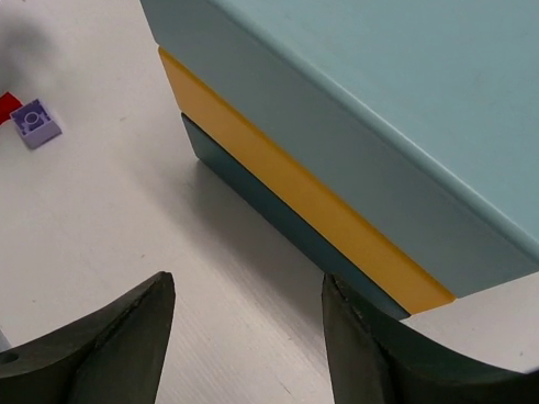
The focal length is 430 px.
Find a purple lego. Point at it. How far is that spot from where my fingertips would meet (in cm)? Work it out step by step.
Where the fingertips would meet: pixel (247, 282), depth ≈ 14.9 cm
Purple lego: pixel (35, 124), depth ≈ 40.6 cm
Ahead = object depth - fingertip depth = 40.6 - 14.9 = 25.7 cm
Right of the fingertips ≈ -21.3 cm
Down from the fingertips ≈ -12.1 cm
Straight-line distance = √(ahead² + right² + down²) = √(25.7² + (-21.3)² + (-12.1)²) = 35.5 cm
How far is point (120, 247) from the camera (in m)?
0.39
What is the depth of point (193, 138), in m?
0.37
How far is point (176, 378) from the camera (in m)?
0.36
